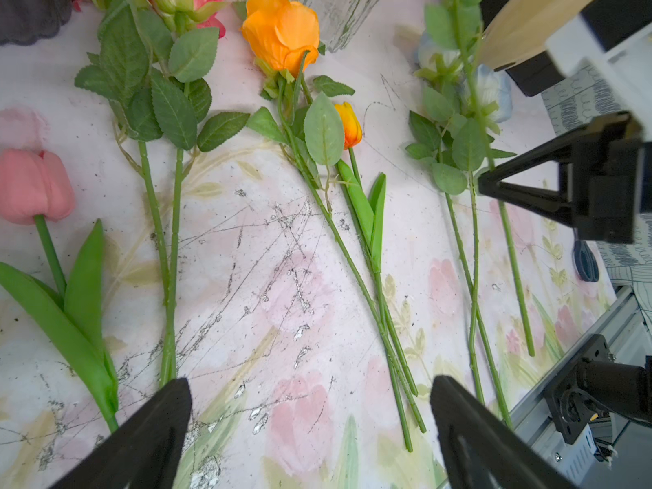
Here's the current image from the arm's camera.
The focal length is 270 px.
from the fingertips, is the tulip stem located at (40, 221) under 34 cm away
Yes
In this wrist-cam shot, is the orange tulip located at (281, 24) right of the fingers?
No
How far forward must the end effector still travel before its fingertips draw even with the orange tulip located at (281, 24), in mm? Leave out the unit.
221
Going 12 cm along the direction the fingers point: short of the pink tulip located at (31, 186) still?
No
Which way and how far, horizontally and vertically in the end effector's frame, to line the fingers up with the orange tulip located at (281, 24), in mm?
24 to the left, 134 up
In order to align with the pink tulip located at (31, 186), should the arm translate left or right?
left
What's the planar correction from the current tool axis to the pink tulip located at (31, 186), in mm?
164 to the left, 41 up
